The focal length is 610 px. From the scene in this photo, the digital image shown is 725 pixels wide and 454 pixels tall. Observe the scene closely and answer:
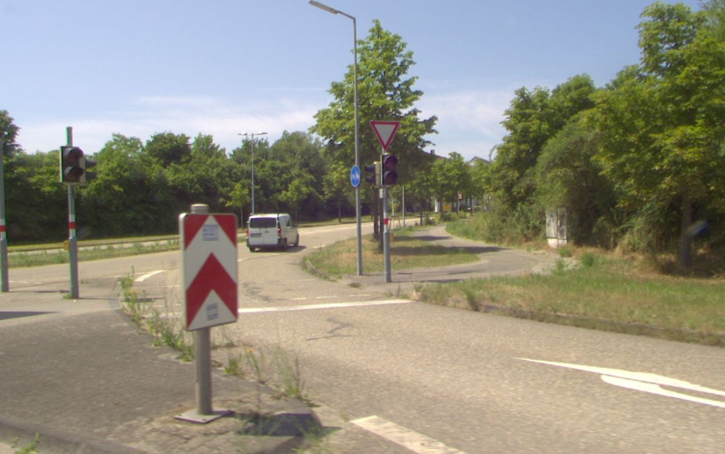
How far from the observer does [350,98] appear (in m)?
24.7

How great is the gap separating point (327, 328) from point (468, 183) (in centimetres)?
6593

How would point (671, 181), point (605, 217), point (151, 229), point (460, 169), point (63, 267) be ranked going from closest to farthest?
1. point (671, 181)
2. point (605, 217)
3. point (63, 267)
4. point (151, 229)
5. point (460, 169)

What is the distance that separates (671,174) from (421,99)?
11.8m

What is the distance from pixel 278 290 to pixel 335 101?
42.0 ft

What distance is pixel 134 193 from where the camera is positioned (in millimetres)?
63852

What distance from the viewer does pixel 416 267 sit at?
19.0m

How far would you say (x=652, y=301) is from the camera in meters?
10.2

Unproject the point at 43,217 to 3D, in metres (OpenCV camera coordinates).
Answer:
(-27.40, -0.76, 52.56)

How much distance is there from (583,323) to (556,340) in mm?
1108

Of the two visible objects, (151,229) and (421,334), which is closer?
(421,334)

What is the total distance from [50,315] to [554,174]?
15.2m

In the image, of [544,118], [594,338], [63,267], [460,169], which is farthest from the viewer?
[460,169]

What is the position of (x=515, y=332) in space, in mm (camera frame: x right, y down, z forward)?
(2148, 1418, 8582)

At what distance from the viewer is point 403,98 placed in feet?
84.6

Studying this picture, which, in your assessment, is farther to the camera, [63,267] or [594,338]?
[63,267]

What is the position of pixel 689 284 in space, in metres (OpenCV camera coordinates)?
(7.00, 1.18, 13.07)

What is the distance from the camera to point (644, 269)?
15.8 m

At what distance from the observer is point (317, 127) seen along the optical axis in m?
26.7

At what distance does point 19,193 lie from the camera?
4941 centimetres

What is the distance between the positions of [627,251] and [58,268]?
19704mm

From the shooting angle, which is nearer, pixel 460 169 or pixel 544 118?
pixel 544 118

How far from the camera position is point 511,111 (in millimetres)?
28687
